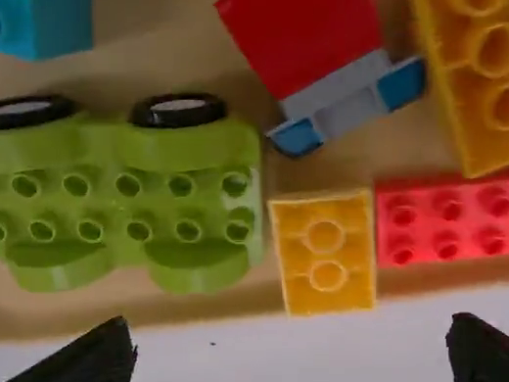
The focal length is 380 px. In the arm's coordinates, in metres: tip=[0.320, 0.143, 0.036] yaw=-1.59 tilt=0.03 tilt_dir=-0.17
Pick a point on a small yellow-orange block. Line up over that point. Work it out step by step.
Small yellow-orange block: pixel (323, 254)
Where the gripper would land: (291, 255)
Error right in the picture ≈ 0.010 m
Error up in the picture ≈ 0.001 m
Picture right, in the arm's axes = (cos(yaw), sin(yaw)) = (cos(-1.59), sin(-1.59)) = (-0.019, -1.000)
Picture up, in the arm's axes = (-sin(yaw), cos(yaw)) = (1.000, -0.019)
Move = error right * picture right + error up * picture up = 0.010 * (-0.019, -1.000) + 0.001 * (1.000, -0.019) = (0.001, -0.010) m
Target = tip + move = (0.320, 0.143) + (0.001, -0.010) = (0.321, 0.133) m
Length of the move = sqrt(0.001^2 + (-0.010)^2) = 0.010 m
Lined up before moving (within 0.02 m)? 0.010 < 0.02, so yes
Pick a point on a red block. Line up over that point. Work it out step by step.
Red block: pixel (470, 215)
Where the gripper would land: (291, 255)
Error right in the picture ≈ 0.062 m
Error up in the picture ≈ 0.010 m
Picture right, in the arm's axes = (cos(yaw), sin(yaw)) = (cos(-1.59), sin(-1.59)) = (-0.019, -1.000)
Picture up, in the arm's axes = (-sin(yaw), cos(yaw)) = (1.000, -0.019)
Move = error right * picture right + error up * picture up = 0.062 * (-0.019, -1.000) + 0.010 * (1.000, -0.019) = (0.009, -0.062) m
Target = tip + move = (0.320, 0.143) + (0.009, -0.062) = (0.329, 0.081) m
Length of the move = sqrt(0.009^2 + (-0.062)^2) = 0.063 m
Lined up before moving (within 0.02 m)? 0.063 >= 0.02, so no
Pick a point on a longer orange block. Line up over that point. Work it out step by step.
Longer orange block: pixel (497, 52)
Where the gripper would land: (291, 255)
Error right in the picture ≈ 0.054 m
Error up in the picture ≈ 0.064 m
Picture right, in the arm's axes = (cos(yaw), sin(yaw)) = (cos(-1.59), sin(-1.59)) = (-0.019, -1.000)
Picture up, in the arm's axes = (-sin(yaw), cos(yaw)) = (1.000, -0.019)
Move = error right * picture right + error up * picture up = 0.054 * (-0.019, -1.000) + 0.064 * (1.000, -0.019) = (0.063, -0.055) m
Target = tip + move = (0.320, 0.143) + (0.063, -0.055) = (0.383, 0.088) m
Length of the move = sqrt(0.063^2 + (-0.055)^2) = 0.084 m
Lined up before moving (within 0.02 m)? 0.084 >= 0.02, so no
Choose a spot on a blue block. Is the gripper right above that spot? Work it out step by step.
Blue block: pixel (37, 9)
Where the gripper would land: (291, 255)
Error right in the picture ≈ -0.061 m
Error up in the picture ≈ 0.075 m
Picture right, in the arm's axes = (cos(yaw), sin(yaw)) = (cos(-1.59), sin(-1.59)) = (-0.019, -1.000)
Picture up, in the arm's axes = (-sin(yaw), cos(yaw)) = (1.000, -0.019)
Move = error right * picture right + error up * picture up = -0.061 * (-0.019, -1.000) + 0.075 * (1.000, -0.019) = (0.076, 0.060) m
Target = tip + move = (0.320, 0.143) + (0.076, 0.060) = (0.396, 0.203) m
Length of the move = sqrt(0.076^2 + 0.060^2) = 0.097 m
Lined up (within 0.02 m)? 0.097 >= 0.02, so no
